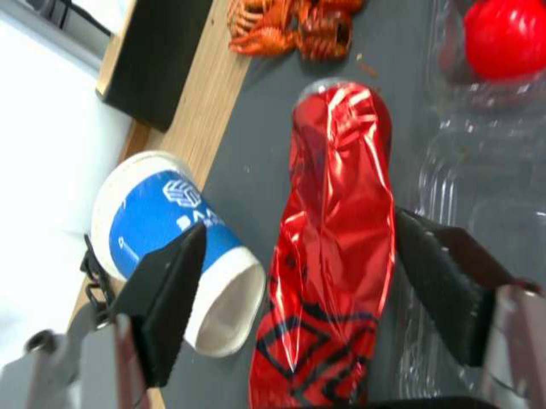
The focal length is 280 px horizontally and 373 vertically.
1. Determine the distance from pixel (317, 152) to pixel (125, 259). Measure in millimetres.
138 millimetres
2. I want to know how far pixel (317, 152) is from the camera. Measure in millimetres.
141 millimetres
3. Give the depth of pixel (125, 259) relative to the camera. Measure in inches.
7.3 inches
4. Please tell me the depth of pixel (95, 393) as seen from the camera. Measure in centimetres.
6.3 centimetres
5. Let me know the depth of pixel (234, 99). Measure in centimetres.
28.8 centimetres
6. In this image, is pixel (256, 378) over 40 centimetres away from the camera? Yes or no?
no
